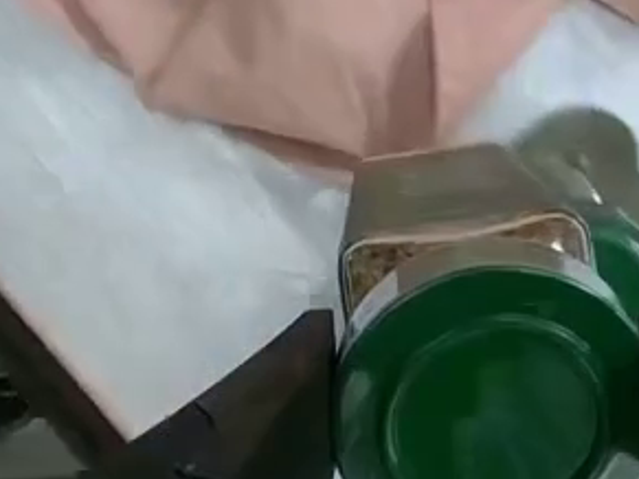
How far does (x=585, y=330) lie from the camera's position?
0.089 meters

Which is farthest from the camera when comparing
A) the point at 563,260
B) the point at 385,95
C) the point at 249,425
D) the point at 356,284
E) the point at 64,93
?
the point at 64,93

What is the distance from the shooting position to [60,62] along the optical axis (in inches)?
12.87

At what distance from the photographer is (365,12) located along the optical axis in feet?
0.933

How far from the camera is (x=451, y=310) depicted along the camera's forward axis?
90 mm

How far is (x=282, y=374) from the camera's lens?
83mm

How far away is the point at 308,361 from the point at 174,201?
0.247 meters

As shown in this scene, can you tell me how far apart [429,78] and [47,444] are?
0.761ft

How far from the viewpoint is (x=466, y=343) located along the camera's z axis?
0.090 metres

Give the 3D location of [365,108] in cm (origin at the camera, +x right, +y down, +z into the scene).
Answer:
(2.0, -5.4, 29.3)

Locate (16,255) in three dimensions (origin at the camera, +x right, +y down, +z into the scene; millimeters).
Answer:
(-130, 7, 335)

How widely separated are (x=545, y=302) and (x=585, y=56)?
0.243 metres

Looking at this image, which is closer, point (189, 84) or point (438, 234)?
point (438, 234)

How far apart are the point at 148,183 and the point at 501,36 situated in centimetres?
16.6

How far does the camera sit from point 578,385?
8.9 cm

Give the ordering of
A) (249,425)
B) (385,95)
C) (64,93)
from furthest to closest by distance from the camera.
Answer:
1. (64,93)
2. (385,95)
3. (249,425)

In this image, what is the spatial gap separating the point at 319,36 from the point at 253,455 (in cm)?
23.5

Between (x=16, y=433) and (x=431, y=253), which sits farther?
(x=16, y=433)

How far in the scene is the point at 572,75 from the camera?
299mm

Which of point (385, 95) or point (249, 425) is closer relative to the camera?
point (249, 425)

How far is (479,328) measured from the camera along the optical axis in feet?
0.292

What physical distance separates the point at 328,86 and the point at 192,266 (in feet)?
0.333

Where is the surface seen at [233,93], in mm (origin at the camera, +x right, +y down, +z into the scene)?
(-32, -58, 289)
